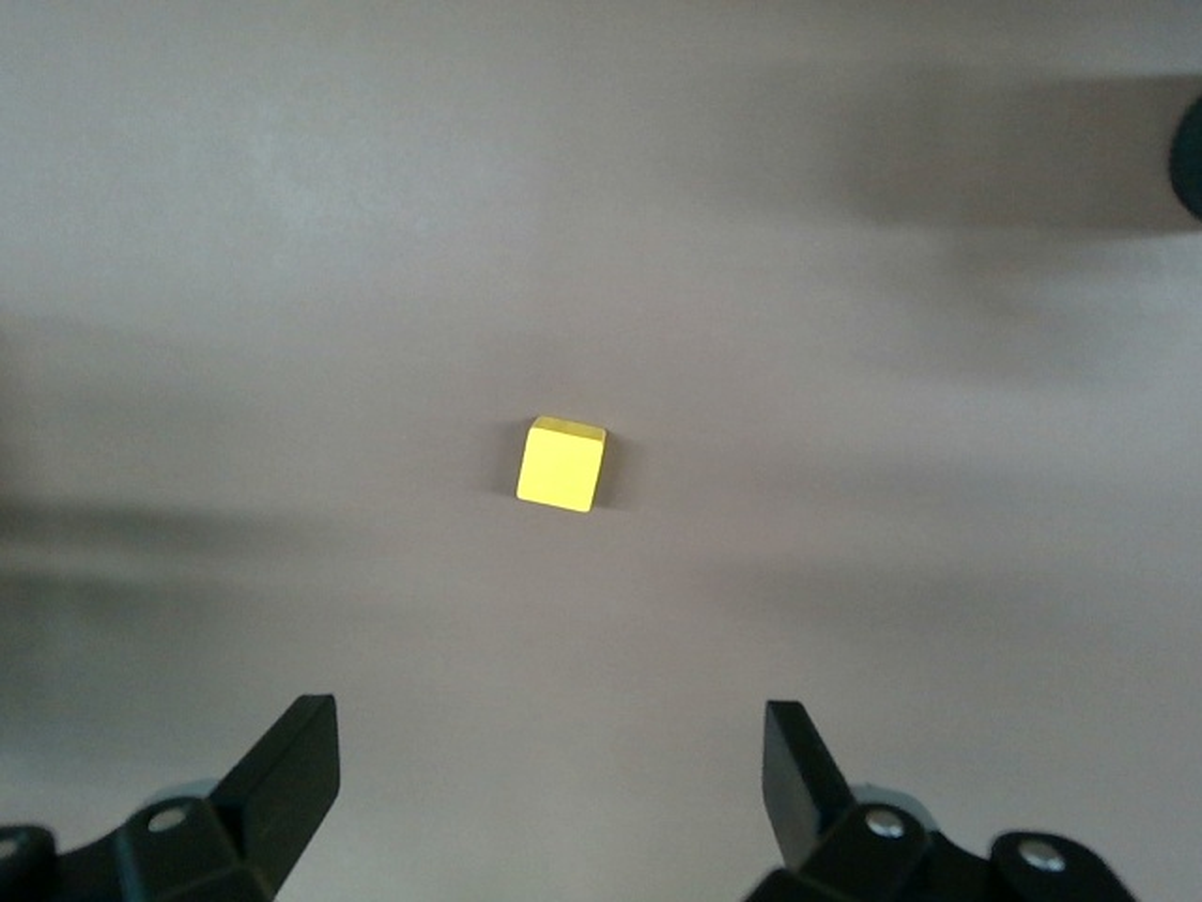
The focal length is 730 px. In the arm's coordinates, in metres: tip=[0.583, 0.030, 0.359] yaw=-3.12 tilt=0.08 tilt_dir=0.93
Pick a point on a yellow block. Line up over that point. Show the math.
Yellow block: at (560, 466)
Going straight down, the gripper lands at: (611, 445)
Error right in the picture ≈ -0.032 m
Error up in the picture ≈ -0.005 m
Picture right, in the arm's axes = (cos(yaw), sin(yaw)) = (cos(-3.12), sin(-3.12)) = (-1.000, -0.022)
Picture up, in the arm's axes = (-sin(yaw), cos(yaw)) = (0.022, -1.000)
Move = error right × picture right + error up × picture up = -0.032 × (-1.000, -0.022) + (-0.005) × (0.022, -1.000) = (0.032, 0.006) m
Target = tip + move = (0.583, 0.030) + (0.032, 0.006) = (0.615, 0.036) m
Length of the move = √(0.032² + 0.006²) = 0.033 m
Lined up already (within 0.02 m)? 0.033 ≥ 0.02, so no
